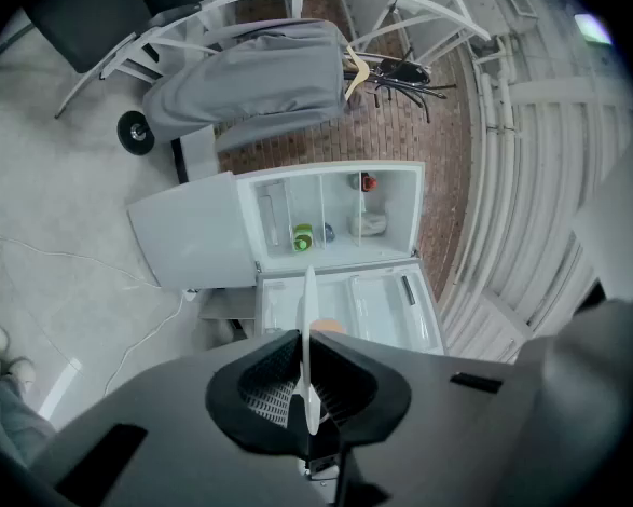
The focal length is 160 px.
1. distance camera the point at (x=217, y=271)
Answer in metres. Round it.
0.68 metres.
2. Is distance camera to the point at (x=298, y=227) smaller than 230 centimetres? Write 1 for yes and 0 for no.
1
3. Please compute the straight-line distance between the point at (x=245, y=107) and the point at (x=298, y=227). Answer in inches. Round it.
27 inches.
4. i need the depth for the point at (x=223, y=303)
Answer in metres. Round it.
1.16 metres.
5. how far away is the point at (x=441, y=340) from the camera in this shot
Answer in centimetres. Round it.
52 centimetres.
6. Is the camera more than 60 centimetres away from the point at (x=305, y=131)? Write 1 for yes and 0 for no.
1
